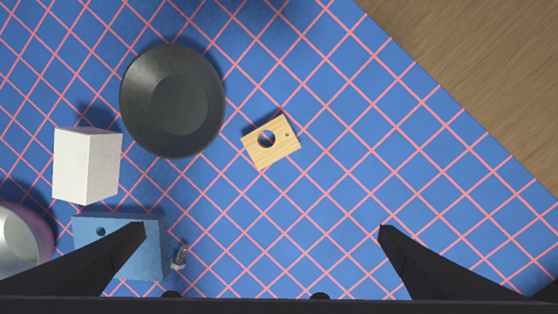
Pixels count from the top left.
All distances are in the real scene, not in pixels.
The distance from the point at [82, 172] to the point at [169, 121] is 0.12 m.
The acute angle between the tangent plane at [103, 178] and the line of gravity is 0°.
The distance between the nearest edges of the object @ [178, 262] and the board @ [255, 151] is 0.16 m.
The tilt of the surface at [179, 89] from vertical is 90°.
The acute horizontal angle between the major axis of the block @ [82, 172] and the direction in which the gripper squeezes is 80°.
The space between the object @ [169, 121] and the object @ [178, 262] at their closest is 0.13 m.
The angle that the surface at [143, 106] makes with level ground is 30°.
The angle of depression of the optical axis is 80°.
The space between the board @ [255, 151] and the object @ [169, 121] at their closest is 0.03 m.
